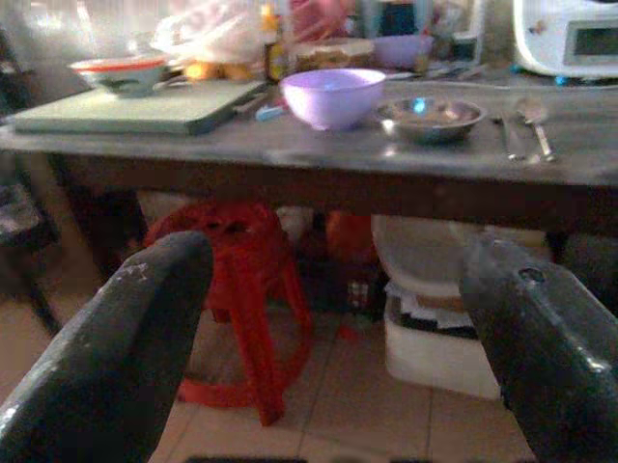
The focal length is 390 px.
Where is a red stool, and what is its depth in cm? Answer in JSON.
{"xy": [254, 256], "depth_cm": 72.9}
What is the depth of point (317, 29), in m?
0.835
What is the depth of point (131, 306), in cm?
6.5
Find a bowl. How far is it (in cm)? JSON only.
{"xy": [329, 98], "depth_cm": 47.3}
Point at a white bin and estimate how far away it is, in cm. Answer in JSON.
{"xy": [421, 357], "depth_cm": 88.0}
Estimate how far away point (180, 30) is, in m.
0.767
